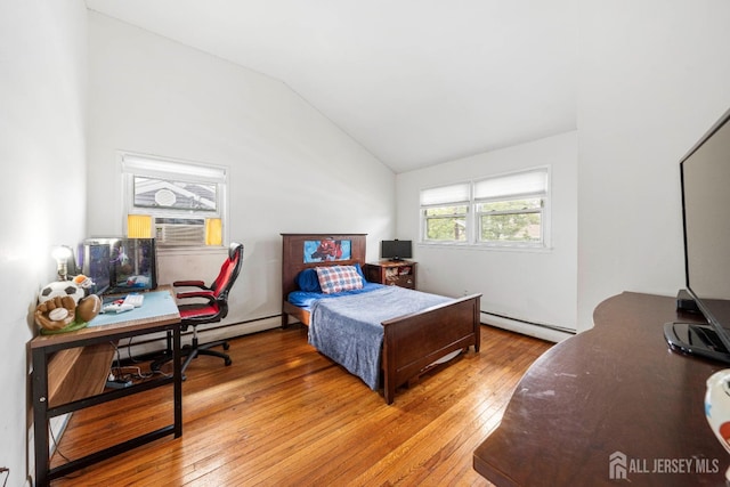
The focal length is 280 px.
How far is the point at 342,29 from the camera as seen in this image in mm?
2713

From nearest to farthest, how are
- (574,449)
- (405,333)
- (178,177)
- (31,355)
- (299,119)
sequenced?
(574,449) < (31,355) < (405,333) < (178,177) < (299,119)

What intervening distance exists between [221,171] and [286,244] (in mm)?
1174

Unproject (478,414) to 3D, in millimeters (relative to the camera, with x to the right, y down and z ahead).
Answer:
(817, 1232, 2023)

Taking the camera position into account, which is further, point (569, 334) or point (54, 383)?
point (569, 334)

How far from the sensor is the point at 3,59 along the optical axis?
1.14m

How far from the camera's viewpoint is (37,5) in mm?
1480

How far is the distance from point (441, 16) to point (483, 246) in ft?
9.19

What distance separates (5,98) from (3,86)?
1.9 inches

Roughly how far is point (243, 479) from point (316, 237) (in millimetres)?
2830

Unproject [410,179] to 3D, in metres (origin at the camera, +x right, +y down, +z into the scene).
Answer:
(0.82, -1.16, 5.09)

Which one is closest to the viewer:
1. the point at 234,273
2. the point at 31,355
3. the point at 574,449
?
the point at 574,449

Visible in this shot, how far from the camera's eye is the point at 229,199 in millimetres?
3428

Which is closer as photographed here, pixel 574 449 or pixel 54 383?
pixel 574 449

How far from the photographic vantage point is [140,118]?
2.90m

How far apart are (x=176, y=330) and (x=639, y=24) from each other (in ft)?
10.3

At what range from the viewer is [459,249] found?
14.3 feet

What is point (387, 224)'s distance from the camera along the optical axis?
5.21 m

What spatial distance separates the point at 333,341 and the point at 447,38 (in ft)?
9.83

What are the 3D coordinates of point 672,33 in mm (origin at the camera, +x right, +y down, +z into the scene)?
(1517, -1036, 1387)

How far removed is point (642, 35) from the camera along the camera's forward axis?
4.81 feet

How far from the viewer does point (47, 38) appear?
161 cm

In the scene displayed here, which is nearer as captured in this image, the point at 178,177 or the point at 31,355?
the point at 31,355
